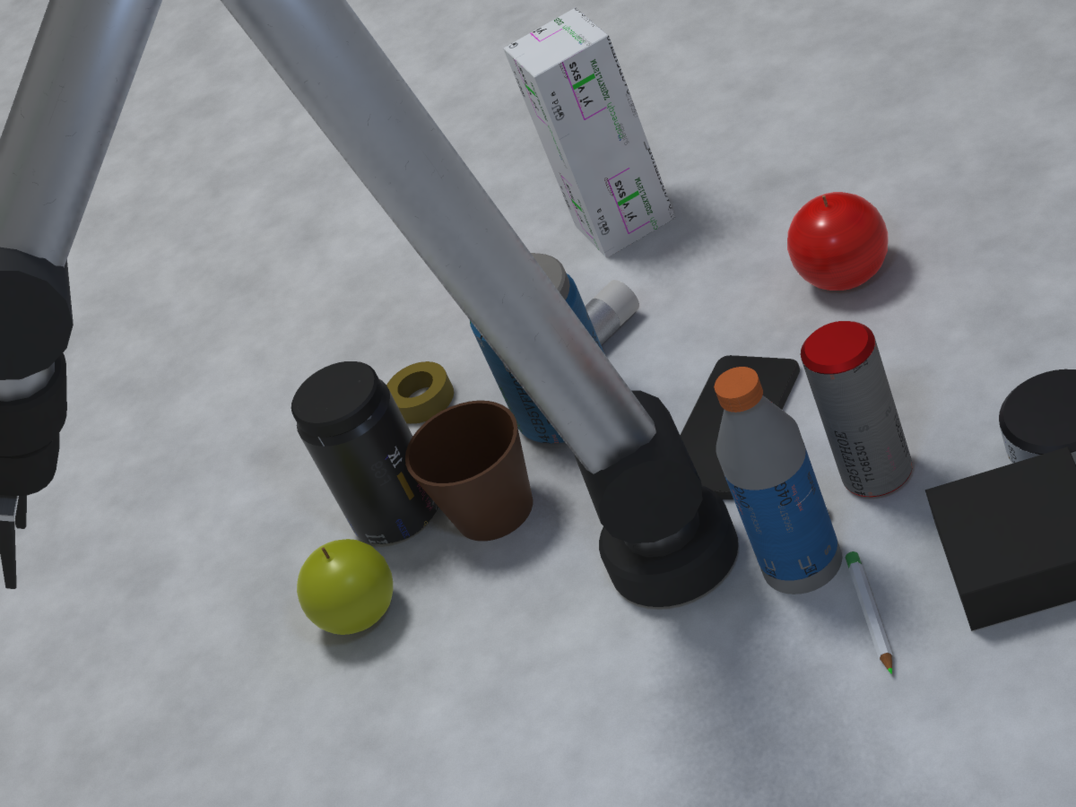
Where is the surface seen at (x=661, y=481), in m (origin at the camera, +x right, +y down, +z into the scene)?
(0.085, 0.054, 1.458)

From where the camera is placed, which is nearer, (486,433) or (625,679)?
(625,679)

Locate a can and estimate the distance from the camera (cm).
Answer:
(856, 408), 147.8 cm

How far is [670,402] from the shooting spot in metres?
1.690

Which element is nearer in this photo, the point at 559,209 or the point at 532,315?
the point at 532,315

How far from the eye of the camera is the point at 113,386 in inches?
77.17

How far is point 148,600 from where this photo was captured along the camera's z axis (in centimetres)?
172.4

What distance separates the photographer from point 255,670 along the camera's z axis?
1.624 metres

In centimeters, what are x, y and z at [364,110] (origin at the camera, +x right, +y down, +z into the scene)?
(-10.2, -17.3, 124.7)

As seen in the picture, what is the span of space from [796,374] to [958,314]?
0.134 meters

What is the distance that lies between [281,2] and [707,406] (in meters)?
0.589

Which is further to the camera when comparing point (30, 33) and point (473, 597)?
point (30, 33)

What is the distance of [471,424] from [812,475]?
31.8 centimetres

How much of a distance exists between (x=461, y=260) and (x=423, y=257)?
28 mm

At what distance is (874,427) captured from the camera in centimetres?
149.3

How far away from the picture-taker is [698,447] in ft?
5.343

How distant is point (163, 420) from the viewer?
1.896m

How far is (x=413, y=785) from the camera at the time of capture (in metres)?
1.487
